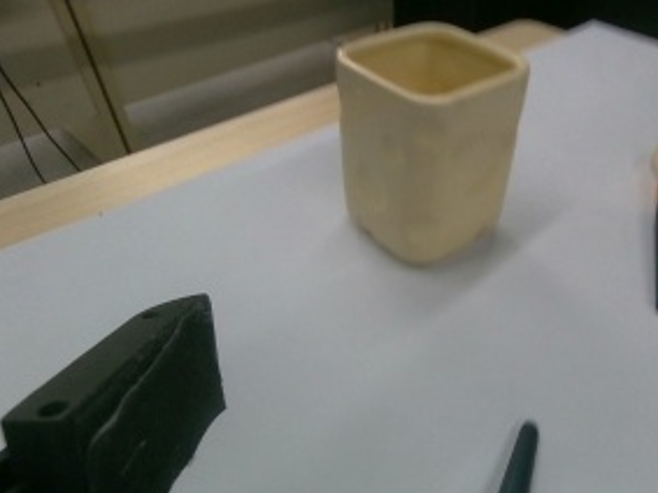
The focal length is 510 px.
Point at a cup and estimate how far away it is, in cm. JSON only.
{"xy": [433, 140], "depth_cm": 24.1}
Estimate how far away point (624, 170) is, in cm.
39.0
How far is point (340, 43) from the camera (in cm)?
172.5
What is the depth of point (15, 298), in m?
0.280
